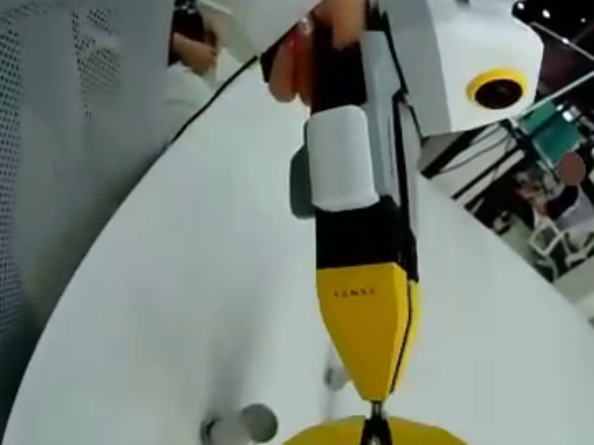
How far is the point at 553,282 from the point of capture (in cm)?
280.3

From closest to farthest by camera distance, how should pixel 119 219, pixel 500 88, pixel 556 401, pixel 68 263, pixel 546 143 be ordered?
pixel 500 88 < pixel 68 263 < pixel 119 219 < pixel 556 401 < pixel 546 143

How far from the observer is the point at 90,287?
0.20 metres

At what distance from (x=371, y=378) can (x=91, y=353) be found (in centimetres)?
17.0

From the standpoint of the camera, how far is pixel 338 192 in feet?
0.35

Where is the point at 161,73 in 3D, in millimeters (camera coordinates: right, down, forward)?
(-120, -129, 270)

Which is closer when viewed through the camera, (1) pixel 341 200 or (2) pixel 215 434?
(1) pixel 341 200

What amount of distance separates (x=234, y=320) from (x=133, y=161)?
158mm

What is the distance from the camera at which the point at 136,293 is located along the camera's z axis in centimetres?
21.9

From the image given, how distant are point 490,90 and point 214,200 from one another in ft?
0.78

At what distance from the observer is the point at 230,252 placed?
28.2cm

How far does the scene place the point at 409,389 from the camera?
28.3 cm

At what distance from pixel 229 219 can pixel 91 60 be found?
0.581 ft

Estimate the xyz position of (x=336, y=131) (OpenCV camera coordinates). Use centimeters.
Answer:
(1.2, -2.9, 10.8)

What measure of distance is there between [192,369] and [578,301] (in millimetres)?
3499

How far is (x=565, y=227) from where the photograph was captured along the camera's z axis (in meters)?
2.12

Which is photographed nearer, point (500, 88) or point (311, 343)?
point (500, 88)

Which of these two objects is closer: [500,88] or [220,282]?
[500,88]

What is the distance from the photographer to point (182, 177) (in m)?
0.30

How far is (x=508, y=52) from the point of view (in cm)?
11.5

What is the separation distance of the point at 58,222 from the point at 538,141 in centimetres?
198.5

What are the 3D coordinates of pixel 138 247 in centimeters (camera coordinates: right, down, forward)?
(-11.7, 1.5, 24.1)

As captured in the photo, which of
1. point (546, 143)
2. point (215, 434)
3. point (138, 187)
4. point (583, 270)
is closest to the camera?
point (215, 434)
